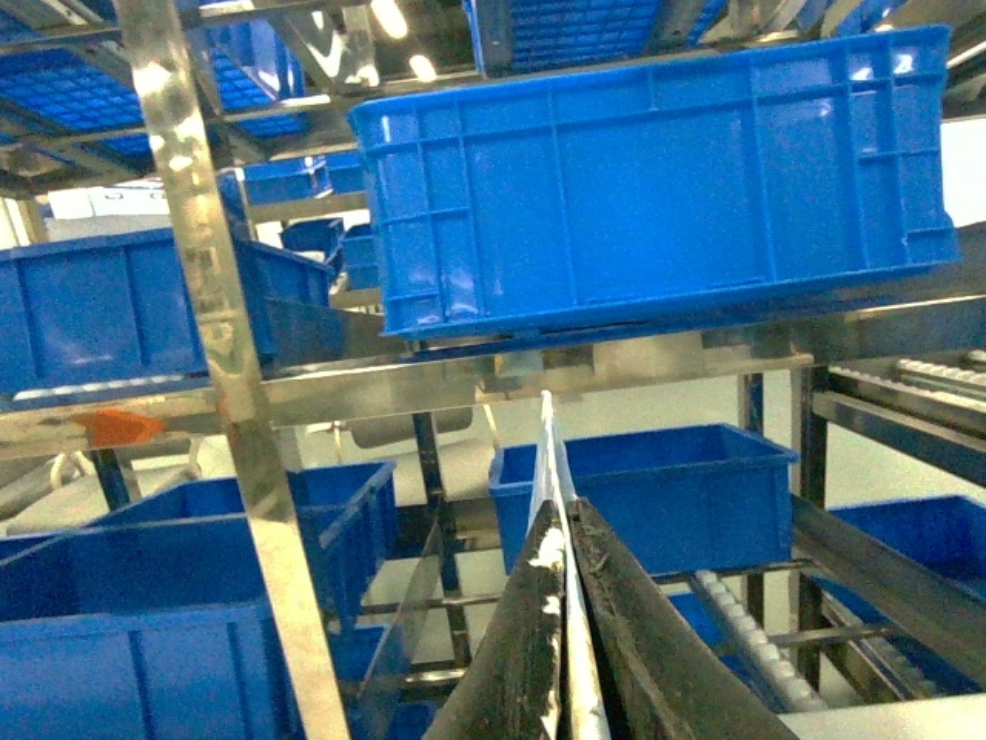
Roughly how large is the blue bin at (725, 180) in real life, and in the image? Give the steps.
Actual size: about 39.8 cm
Edges: (374, 226), (938, 153)
Size in pixels = sqrt((938 - 374)^2 + (226 - 153)^2) = 569 px
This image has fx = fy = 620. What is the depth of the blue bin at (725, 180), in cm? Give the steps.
Depth = focal length * actual size / size in pixels = 620 * 39.8 / 569 = 43.4 cm
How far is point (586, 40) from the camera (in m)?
0.832
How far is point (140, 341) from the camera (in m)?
0.722
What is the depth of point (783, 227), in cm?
43.4
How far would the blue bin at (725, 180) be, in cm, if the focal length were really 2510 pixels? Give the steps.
Depth = focal length * actual size / size in pixels = 2510 * 39.8 / 569 = 175.6 cm
